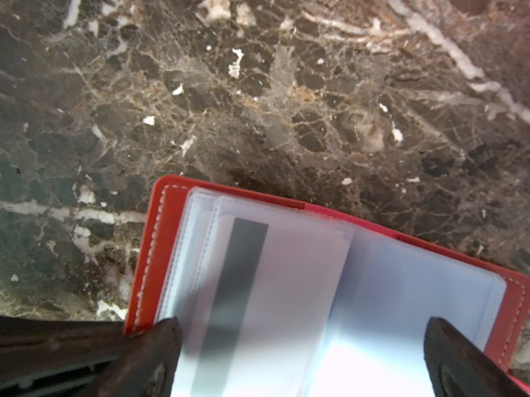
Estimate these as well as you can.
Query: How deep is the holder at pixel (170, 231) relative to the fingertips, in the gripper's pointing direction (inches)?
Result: About 0.5 in
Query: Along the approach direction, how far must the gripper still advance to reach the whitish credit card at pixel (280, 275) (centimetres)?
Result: About 1.4 cm
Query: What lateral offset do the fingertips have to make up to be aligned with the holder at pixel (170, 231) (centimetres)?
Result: 4.6 cm left
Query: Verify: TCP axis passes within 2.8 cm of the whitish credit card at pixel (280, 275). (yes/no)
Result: Yes
